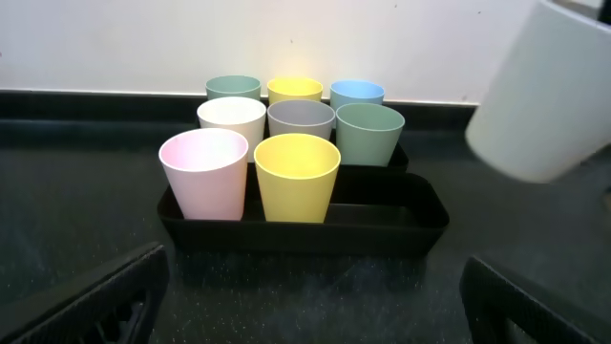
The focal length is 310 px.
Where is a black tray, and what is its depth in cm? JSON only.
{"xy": [366, 210], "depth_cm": 34.6}
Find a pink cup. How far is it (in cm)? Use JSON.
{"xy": [202, 154], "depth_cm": 30.1}
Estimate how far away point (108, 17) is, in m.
0.416
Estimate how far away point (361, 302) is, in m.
0.250
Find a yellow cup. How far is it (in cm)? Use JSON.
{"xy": [298, 158], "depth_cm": 30.2}
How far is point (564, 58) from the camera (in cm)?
13.6
